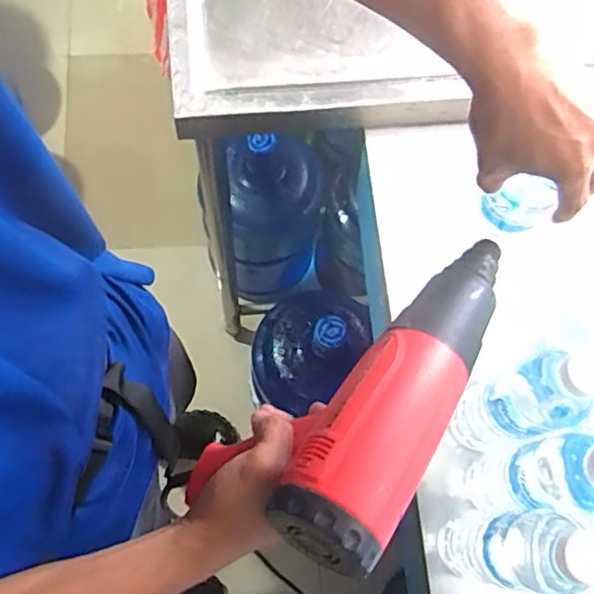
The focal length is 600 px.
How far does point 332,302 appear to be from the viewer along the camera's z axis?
113.6 centimetres

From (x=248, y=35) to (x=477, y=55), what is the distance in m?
0.370

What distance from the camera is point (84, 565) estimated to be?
1.175 ft

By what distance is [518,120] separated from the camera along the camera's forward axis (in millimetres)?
418

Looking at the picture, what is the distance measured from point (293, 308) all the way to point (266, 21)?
55.7 cm

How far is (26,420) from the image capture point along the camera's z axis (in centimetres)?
33.1

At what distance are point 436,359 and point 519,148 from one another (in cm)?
16.1

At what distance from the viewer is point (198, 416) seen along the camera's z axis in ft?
4.559

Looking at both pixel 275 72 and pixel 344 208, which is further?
pixel 344 208

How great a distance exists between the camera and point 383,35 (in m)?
0.689

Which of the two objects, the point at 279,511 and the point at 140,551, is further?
the point at 140,551

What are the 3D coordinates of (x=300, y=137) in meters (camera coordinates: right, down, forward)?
(0.005, -0.309, 1.221)

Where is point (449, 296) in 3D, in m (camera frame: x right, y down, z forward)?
(0.103, 0.001, 0.419)

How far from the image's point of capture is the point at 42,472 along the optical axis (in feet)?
1.172

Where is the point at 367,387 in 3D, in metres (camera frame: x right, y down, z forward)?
(0.044, 0.057, 0.373)

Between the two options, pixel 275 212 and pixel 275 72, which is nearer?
pixel 275 72

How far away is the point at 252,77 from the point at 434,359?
42.0 cm

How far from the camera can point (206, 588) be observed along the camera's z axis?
1287mm

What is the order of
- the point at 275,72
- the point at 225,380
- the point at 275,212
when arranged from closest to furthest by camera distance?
the point at 275,72
the point at 275,212
the point at 225,380

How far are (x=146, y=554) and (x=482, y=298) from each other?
11.13 inches

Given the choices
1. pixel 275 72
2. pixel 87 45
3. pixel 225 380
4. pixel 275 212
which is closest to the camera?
pixel 275 72

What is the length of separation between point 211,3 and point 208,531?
0.587 metres

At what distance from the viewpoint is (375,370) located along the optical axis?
15.08 inches
